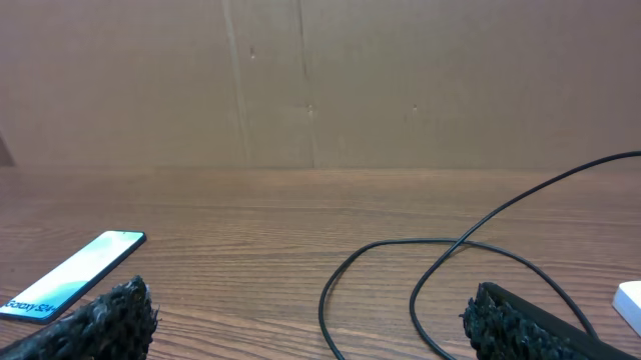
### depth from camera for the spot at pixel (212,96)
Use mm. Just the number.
649

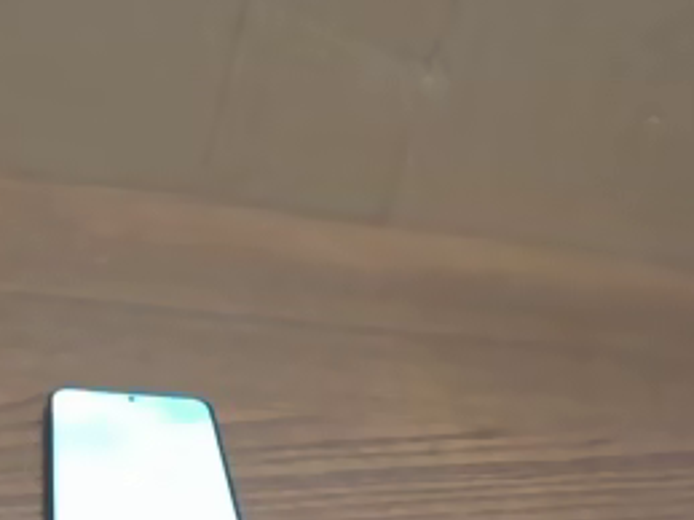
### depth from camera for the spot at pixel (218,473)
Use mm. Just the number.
354

